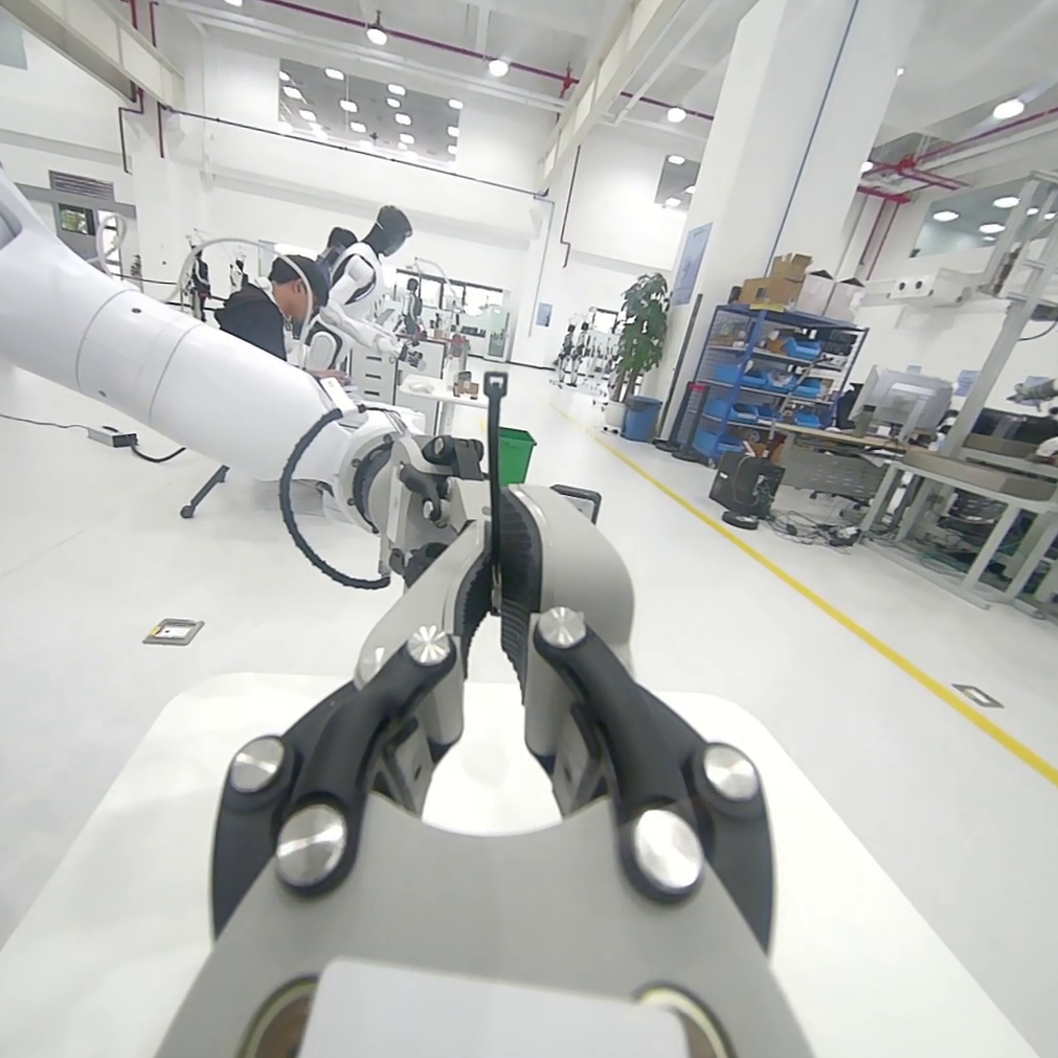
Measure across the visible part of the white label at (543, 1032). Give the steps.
Actual size ≈ 3.4 cm
Opposite edges: (305, 1032), (684, 1032)
Size in the image = 684 - 305 = 379 px
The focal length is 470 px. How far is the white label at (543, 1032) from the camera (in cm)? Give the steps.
Distance = focal length × actual size / size in the image = 470 × 3.4 / 379 = 4.2 cm
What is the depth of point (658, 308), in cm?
492.6
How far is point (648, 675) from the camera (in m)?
1.64
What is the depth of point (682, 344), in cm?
466.3
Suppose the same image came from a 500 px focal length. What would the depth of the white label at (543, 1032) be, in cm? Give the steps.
Distance = focal length × actual size / size in the image = 500 × 3.4 / 379 = 4.5 cm
